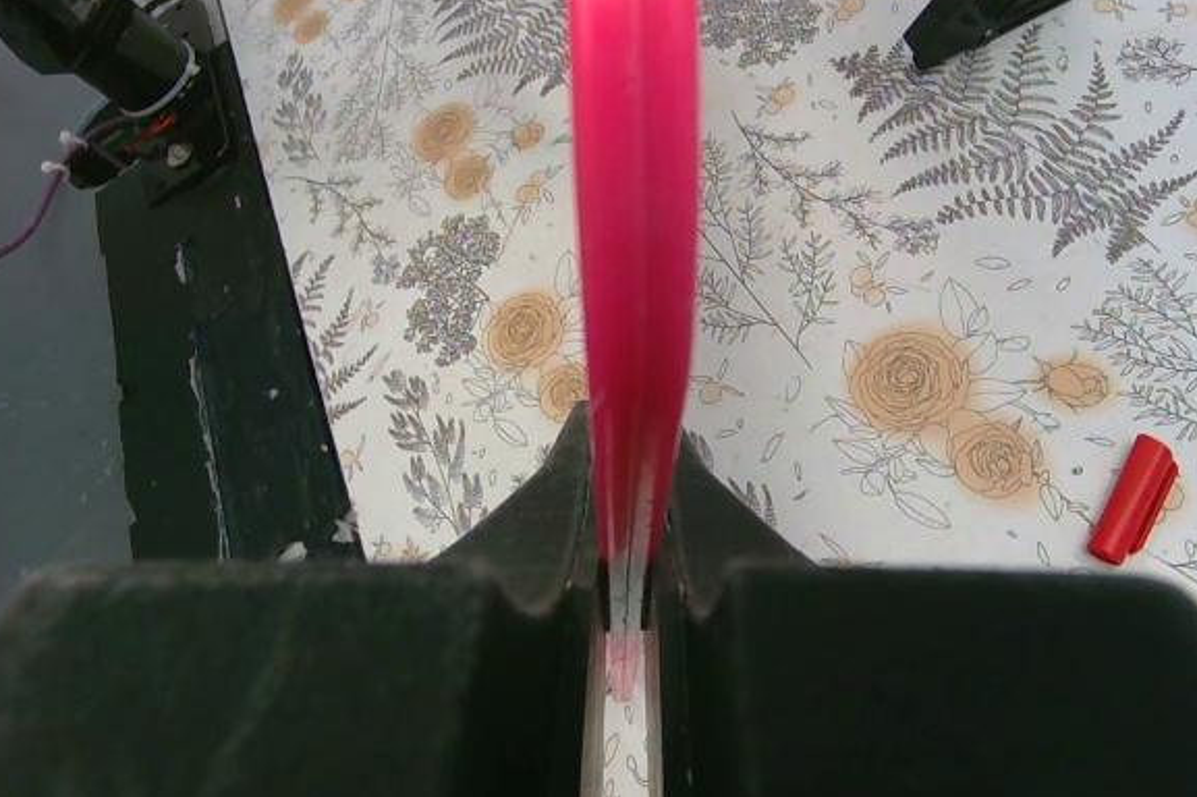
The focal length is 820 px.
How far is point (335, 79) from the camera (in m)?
0.516
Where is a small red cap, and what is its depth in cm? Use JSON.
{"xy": [1148, 474], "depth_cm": 25.8}
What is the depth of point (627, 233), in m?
0.063
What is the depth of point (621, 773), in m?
0.282
